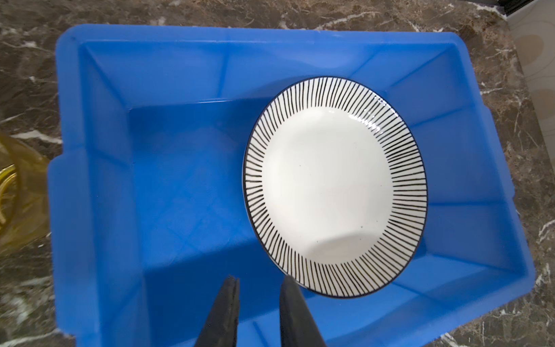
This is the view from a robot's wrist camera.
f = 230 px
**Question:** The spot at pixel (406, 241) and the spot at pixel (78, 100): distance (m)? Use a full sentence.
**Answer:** The segment joining the spot at pixel (406, 241) and the spot at pixel (78, 100) has a length of 0.302m.

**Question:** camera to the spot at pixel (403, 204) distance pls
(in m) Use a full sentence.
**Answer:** In this image, the depth of the spot at pixel (403, 204) is roughly 0.268m.

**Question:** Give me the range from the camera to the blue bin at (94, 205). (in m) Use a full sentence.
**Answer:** Relative to the camera, the blue bin at (94, 205) sits at a depth of 0.124m.

